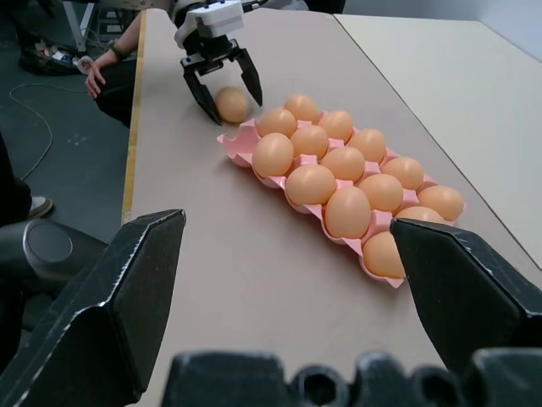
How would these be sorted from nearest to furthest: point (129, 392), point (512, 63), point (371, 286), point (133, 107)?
1. point (129, 392)
2. point (371, 286)
3. point (133, 107)
4. point (512, 63)

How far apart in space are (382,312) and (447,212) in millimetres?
115

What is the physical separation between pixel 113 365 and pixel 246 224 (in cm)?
25.3

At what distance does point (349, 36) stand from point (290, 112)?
1.181 feet

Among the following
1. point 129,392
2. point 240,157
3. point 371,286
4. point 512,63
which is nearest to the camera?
point 129,392

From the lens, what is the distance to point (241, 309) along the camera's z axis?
25.6 centimetres

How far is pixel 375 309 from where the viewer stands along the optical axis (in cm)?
27.0

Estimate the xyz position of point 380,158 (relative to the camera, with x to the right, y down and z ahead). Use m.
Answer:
(0.120, -0.046, 0.352)

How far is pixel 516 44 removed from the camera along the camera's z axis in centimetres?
69.2

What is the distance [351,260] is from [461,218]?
0.15 meters

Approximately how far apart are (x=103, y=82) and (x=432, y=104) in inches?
33.65

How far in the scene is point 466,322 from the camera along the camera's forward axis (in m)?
0.07

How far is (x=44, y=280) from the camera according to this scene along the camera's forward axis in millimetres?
404

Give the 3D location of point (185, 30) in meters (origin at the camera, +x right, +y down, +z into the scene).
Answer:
(-0.090, -0.190, 0.367)

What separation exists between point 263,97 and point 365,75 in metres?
0.19

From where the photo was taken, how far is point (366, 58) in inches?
23.18

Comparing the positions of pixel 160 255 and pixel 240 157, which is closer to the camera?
pixel 160 255

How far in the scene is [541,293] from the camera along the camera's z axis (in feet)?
0.20

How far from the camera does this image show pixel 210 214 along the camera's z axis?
0.32 meters

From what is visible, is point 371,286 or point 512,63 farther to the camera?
point 512,63

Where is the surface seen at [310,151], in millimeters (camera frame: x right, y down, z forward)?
(45, -52, 342)

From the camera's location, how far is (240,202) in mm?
332

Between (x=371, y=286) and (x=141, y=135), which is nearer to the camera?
(x=371, y=286)
